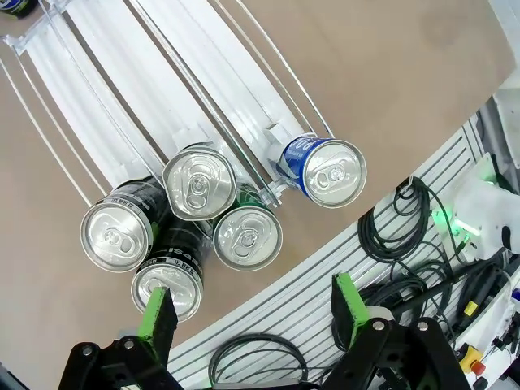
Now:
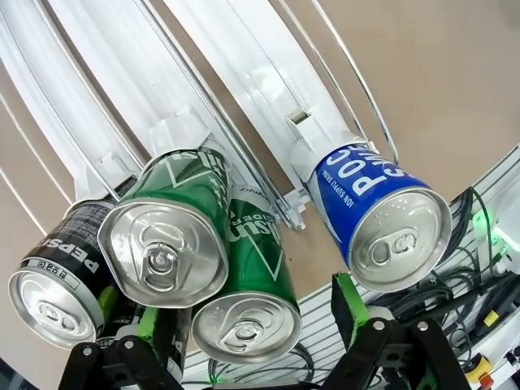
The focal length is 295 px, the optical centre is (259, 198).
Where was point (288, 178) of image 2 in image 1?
[268, 173]
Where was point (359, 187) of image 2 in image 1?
[305, 147]
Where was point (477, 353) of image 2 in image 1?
[463, 343]
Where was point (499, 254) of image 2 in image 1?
[462, 243]
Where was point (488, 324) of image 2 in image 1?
[469, 314]
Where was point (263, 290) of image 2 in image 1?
[256, 207]
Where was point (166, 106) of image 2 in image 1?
[179, 124]
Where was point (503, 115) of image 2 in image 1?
[432, 115]
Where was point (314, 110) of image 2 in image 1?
[281, 121]
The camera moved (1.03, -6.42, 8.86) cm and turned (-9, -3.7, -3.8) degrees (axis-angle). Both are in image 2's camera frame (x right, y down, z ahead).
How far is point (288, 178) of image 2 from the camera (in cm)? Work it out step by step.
Match in image 1: (268, 173)
Lens distortion: small
Without the rotation = (268, 173) rotated by (9, 3.7, 3.8) degrees = (291, 126)
Parallax in y = 126 - 178 = -52 px
Pixels from centre = 126 - 198 = -72 px
Depth = (focal length × move down - pixels from centre × move ahead) / parallax = (295 × (-6.42) - (-72) × 8.86) / (-52) = (-1893.9 - (-637.92)) / (-52) = -1255.98 / (-52) = 24.2 cm
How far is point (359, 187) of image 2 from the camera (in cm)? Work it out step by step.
Match in image 1: (305, 147)
Lens distortion: small
Without the rotation = (305, 147) rotated by (9, 3.7, 3.8) degrees = (332, 101)
Parallax in y = 101 - 187 = -86 px
Pixels from centre = 101 - 198 = -97 px
Depth = (focal length × move down - pixels from centre × move ahead) / parallax = (295 × (-6.42) - (-97) × 8.86) / (-86) = (-1893.9 - (-859.42)) / (-86) = -1034.48 / (-86) = 12.0 cm
